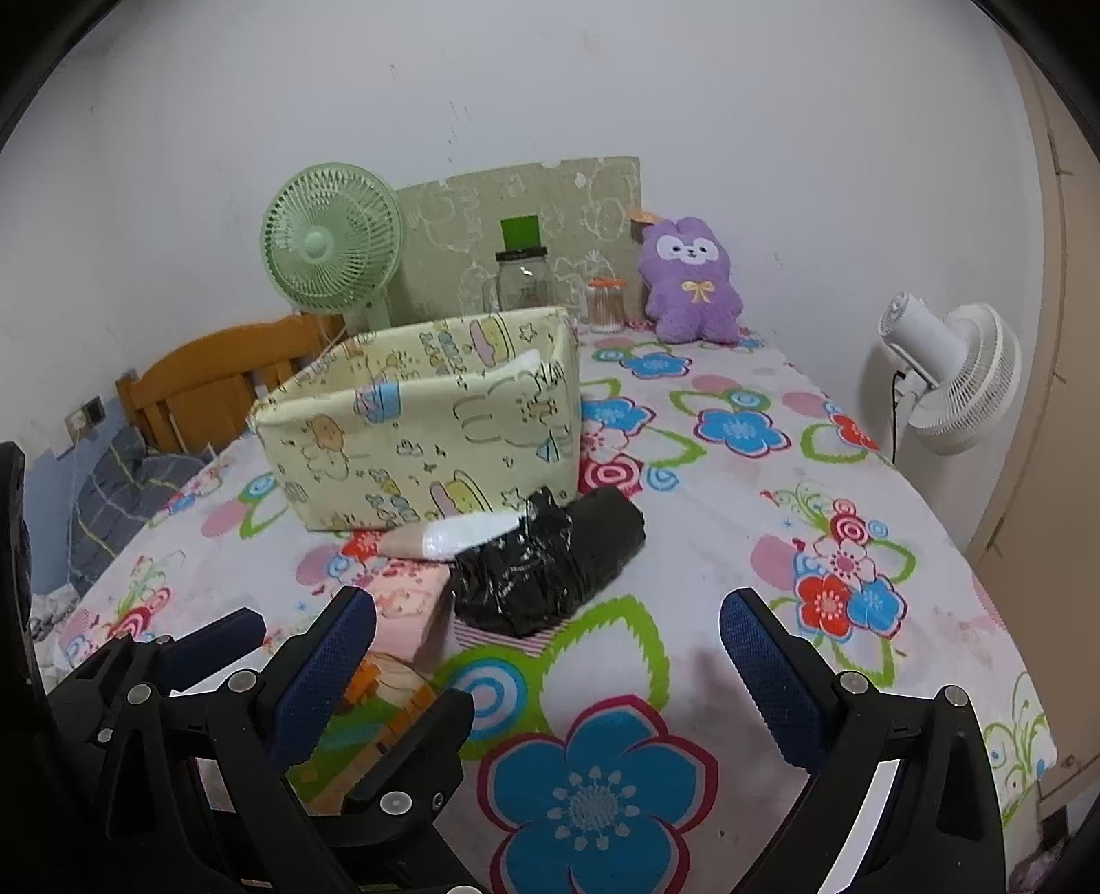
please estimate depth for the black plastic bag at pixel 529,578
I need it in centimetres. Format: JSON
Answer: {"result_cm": 17.8}
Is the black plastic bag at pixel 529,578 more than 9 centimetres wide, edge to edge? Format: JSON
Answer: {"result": false}
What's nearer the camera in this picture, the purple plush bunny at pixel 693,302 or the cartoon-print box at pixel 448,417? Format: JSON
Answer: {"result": "cartoon-print box"}
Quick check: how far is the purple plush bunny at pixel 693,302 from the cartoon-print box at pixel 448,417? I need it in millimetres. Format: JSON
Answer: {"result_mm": 436}
